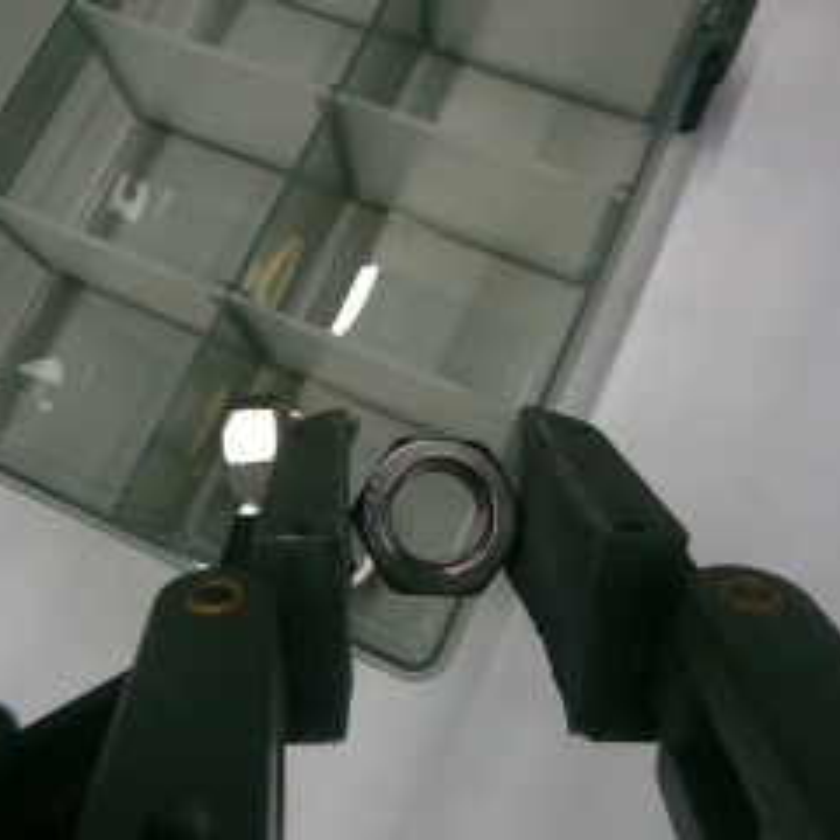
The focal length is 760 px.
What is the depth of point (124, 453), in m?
0.18
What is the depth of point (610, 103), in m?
0.19
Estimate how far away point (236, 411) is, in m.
0.16
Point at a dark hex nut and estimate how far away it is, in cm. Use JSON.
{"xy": [498, 526], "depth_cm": 8.8}
